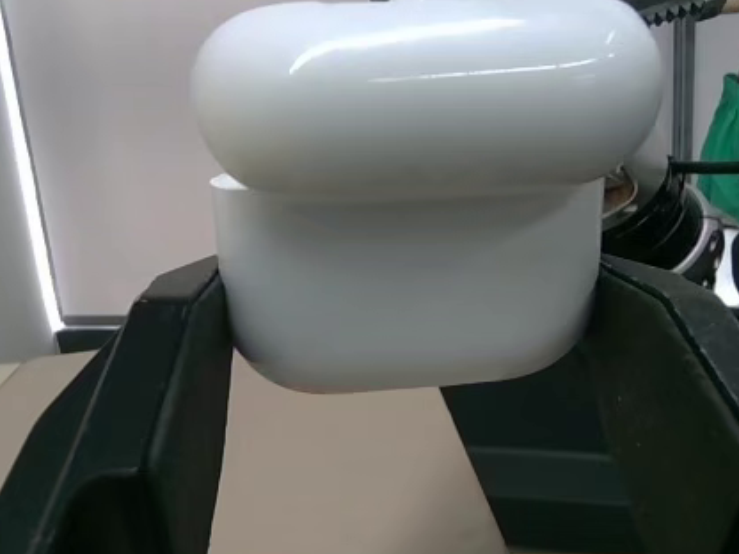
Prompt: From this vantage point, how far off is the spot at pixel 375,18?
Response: About 7.1 centimeters.

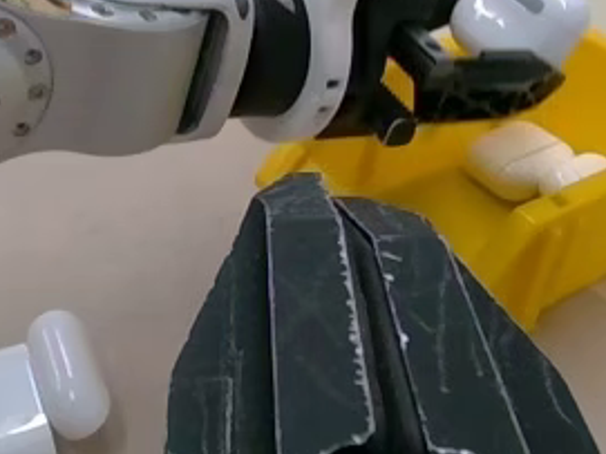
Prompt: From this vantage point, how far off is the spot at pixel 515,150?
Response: About 41.1 centimeters.

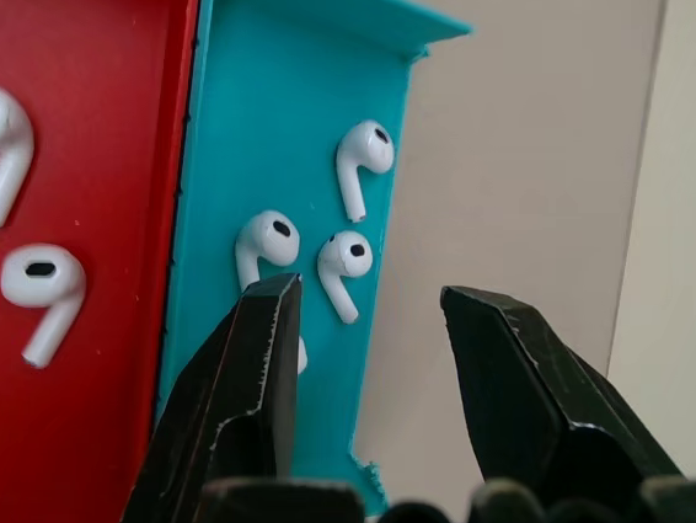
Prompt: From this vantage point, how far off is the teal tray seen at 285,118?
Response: About 15.6 centimeters.

